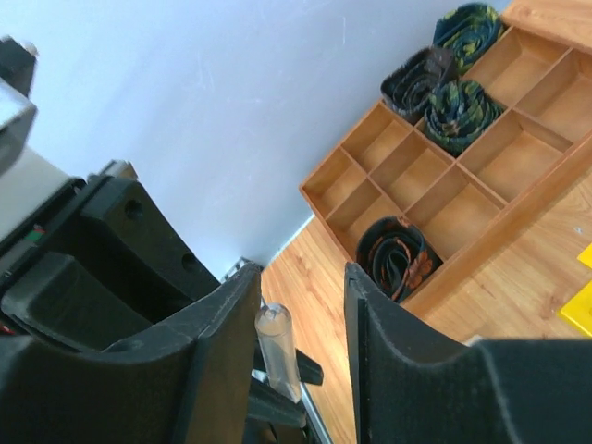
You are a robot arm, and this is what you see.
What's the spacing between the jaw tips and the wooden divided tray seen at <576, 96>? Approx. 17.4 in.
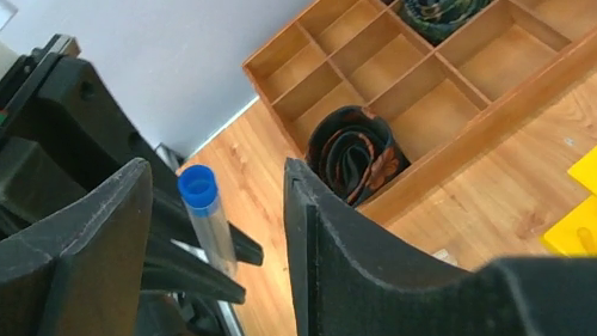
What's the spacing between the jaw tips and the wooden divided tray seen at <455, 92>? Approx. 17.1 in.
